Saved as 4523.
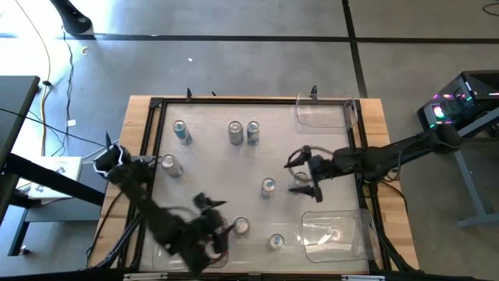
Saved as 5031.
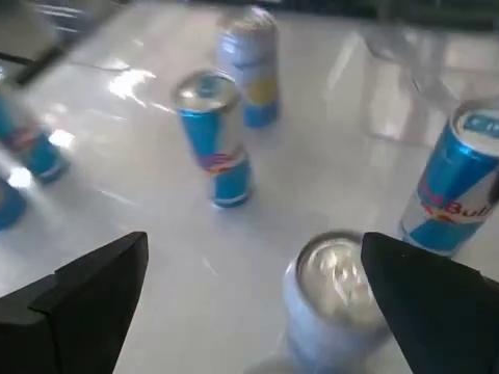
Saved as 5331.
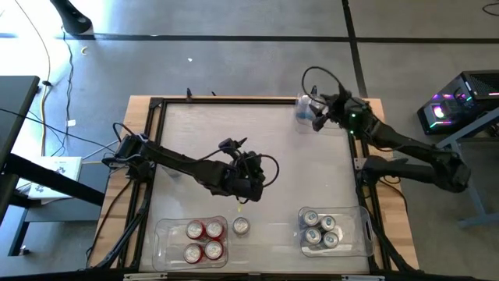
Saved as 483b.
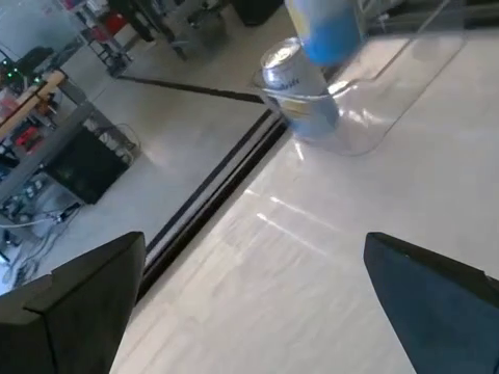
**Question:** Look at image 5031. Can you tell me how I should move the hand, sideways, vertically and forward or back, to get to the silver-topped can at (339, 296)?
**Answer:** To get to the silver-topped can at (339, 296): 4.7 centimetres to the right, 5.6 centimetres down and 4.8 centimetres forward.

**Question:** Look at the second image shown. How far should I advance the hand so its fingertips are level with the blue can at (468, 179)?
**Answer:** The blue can at (468, 179) is 10.2 centimetres ahead.

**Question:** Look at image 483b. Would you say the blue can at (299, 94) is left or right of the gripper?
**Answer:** The blue can at (299, 94)? right.

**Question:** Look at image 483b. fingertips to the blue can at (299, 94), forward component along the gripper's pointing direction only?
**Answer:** Estimated 33.0 centimetres.

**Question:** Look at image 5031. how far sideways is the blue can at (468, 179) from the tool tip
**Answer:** Best guess: 13.9 centimetres to the right.

